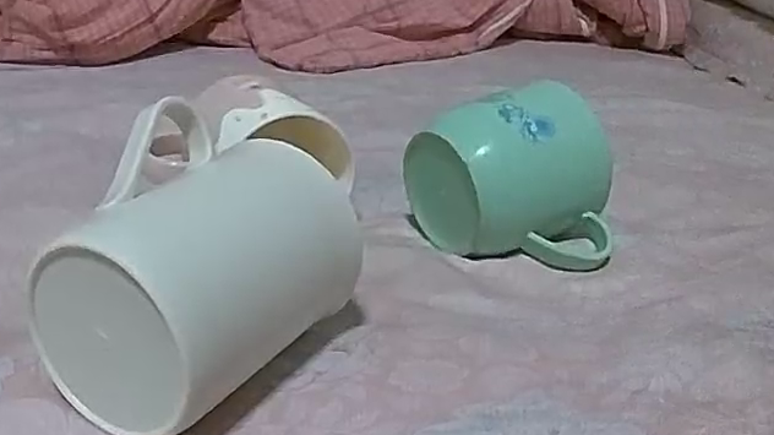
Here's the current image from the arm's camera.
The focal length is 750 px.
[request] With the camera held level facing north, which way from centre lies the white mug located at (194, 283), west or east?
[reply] West
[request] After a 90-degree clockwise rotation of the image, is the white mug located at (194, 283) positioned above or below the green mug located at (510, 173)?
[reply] Above
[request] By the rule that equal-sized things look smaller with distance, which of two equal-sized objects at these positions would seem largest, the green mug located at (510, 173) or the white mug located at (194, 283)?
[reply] The white mug
